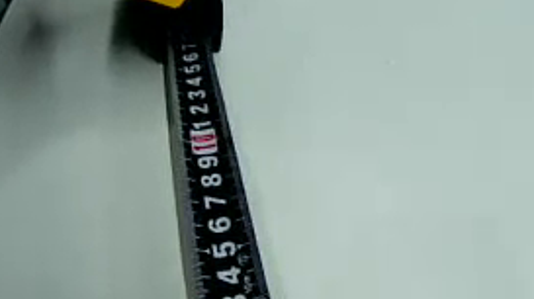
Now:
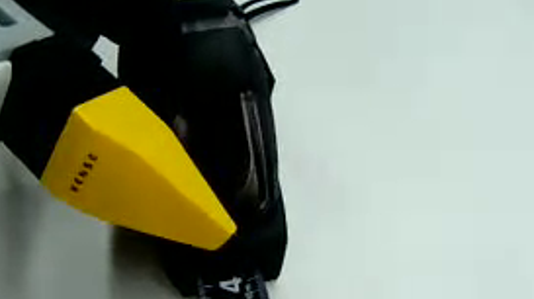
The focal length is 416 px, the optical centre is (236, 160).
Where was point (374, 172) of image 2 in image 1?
[296, 3]
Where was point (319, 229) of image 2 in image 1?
[254, 29]
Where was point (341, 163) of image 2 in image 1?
out of view
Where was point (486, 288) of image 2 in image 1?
[370, 64]
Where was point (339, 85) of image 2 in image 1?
out of view
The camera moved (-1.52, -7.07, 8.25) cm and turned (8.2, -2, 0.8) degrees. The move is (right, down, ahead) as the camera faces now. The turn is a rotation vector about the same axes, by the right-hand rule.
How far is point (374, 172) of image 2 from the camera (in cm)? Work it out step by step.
In image 1: (296, 3)
Lens distortion: too large to triangulate
Estimated depth ~ 17.9 cm
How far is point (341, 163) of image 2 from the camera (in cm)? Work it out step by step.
In image 1: out of view, so can't triangulate
Estimated depth ~ 18.6 cm
